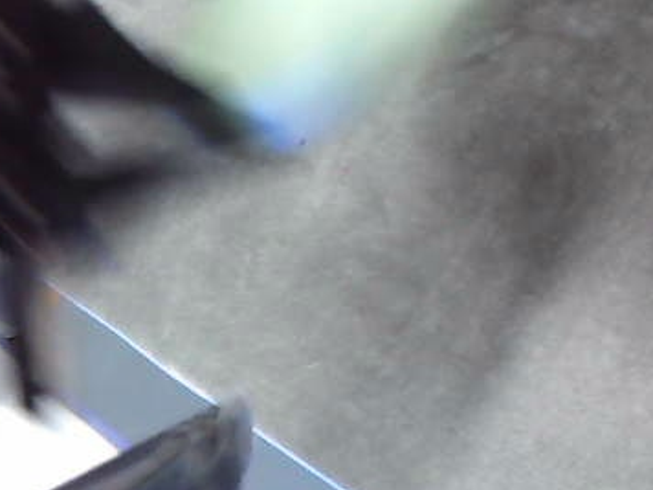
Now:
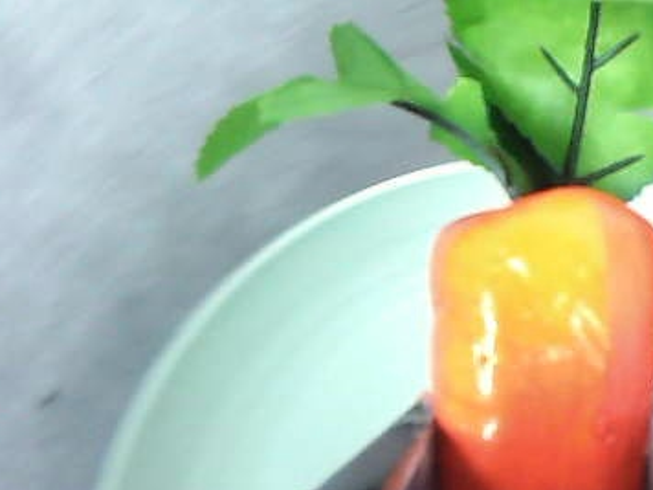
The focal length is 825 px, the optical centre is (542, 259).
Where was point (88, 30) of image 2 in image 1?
out of view
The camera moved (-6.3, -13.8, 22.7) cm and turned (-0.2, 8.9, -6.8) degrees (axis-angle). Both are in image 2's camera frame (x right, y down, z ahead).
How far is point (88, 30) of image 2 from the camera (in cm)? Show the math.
Same point in image 1: out of view, so can't triangulate
Depth ~ 32.1 cm
